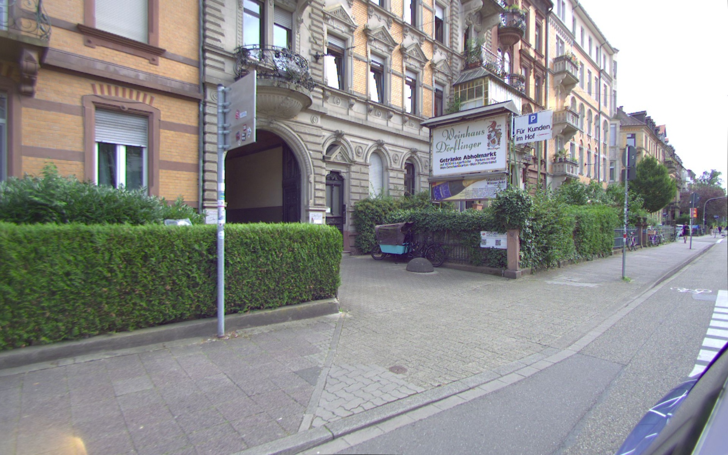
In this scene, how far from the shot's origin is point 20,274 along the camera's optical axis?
3.48 meters

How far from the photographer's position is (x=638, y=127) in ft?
179

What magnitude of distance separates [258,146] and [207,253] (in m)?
11.2

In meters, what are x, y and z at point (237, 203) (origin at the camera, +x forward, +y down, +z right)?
(16.91, -0.84, -5.48)

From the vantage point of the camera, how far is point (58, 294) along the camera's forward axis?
3.68 metres

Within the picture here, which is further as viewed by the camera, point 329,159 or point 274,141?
point 274,141

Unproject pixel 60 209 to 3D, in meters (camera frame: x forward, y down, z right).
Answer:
(6.53, -0.24, -5.18)

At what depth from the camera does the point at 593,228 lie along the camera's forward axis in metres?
14.7

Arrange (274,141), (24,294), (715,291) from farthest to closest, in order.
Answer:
(274,141) > (715,291) > (24,294)

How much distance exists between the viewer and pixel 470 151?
1123 cm

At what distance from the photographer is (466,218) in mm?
10844

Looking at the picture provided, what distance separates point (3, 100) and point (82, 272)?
6.78 meters

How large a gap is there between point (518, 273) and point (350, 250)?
6.00 meters

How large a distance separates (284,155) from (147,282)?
392 inches

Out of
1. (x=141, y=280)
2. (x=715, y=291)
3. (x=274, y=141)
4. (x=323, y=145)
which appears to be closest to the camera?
(x=141, y=280)

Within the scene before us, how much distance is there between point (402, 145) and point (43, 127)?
11807 millimetres

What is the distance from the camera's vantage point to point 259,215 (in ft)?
50.8

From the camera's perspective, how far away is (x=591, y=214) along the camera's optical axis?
47.4 feet

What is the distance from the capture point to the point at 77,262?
376 cm

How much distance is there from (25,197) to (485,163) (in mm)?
10492

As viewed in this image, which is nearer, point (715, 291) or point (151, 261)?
point (151, 261)

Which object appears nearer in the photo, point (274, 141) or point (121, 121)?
point (121, 121)

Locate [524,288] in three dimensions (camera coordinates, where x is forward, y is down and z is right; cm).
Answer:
(850, 142, 373)
